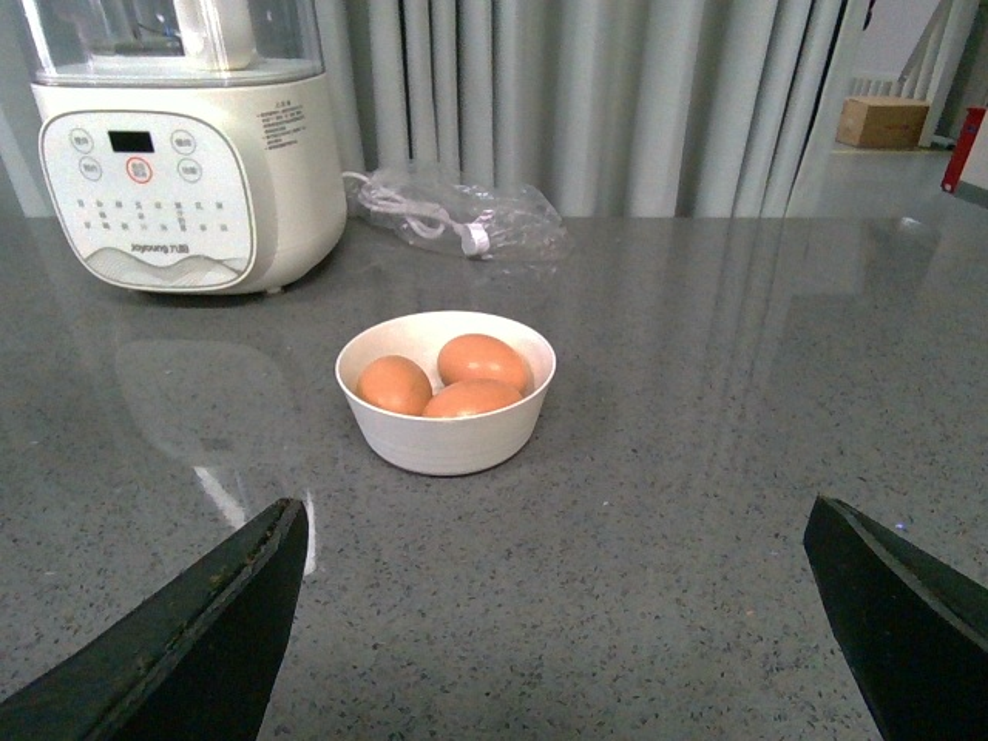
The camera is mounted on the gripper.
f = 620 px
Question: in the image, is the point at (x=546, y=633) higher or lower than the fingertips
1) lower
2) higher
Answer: 1) lower

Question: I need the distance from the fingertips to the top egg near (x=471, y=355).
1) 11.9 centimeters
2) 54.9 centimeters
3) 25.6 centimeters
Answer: 3) 25.6 centimeters

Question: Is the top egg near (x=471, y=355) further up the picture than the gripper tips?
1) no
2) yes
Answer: 2) yes

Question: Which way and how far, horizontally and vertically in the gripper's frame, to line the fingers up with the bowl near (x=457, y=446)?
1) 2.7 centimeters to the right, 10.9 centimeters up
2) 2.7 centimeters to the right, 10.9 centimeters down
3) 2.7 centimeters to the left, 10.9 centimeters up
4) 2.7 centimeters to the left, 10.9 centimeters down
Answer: 4) 2.7 centimeters to the left, 10.9 centimeters down

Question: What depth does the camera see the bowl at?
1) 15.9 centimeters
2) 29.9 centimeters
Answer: 2) 29.9 centimeters

